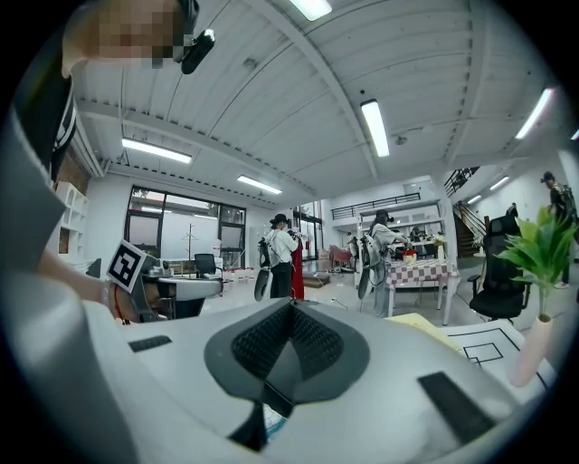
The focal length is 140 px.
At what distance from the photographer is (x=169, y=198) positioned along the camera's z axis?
121.25 inches

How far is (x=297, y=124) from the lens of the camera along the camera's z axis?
1.83m

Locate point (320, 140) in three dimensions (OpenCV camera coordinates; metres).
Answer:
(0.568, -1.559, 2.181)

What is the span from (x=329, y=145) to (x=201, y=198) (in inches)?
152.67

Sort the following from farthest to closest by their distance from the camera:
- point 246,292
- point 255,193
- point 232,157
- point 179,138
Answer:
point 255,193 → point 246,292 → point 232,157 → point 179,138

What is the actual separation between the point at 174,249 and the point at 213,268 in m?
1.37

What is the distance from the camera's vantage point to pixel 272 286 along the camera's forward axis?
1881 mm

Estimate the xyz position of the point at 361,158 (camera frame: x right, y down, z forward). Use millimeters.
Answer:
(1570, -1509, 2574)

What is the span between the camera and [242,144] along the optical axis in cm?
220.1

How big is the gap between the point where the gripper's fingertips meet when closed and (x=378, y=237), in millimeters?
1942

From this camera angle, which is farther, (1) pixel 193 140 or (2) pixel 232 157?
(2) pixel 232 157

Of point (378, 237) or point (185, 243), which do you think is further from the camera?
point (185, 243)

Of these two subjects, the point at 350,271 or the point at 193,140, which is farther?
the point at 350,271

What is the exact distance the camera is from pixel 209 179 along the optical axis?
334.1 centimetres

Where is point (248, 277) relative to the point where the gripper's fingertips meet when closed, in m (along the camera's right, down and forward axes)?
(-1.276, 1.522, 3.944)

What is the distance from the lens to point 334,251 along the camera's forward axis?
4.78 meters

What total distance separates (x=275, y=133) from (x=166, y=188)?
3.38 metres

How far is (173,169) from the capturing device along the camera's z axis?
2.58m

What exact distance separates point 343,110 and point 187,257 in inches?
186.48

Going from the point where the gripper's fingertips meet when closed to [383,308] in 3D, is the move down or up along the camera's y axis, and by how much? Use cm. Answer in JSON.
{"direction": "down", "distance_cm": 107.8}

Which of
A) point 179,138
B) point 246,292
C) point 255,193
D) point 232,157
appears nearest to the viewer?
point 179,138

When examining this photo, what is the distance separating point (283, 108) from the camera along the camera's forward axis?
1.53m

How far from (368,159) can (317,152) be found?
1042mm

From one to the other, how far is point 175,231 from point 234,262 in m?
2.19

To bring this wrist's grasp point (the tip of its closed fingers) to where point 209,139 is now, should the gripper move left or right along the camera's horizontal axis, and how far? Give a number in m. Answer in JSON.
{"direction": "left", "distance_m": 1.364}

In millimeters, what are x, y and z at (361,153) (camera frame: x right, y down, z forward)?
(1491, -1527, 2420)

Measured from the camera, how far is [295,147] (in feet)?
7.72
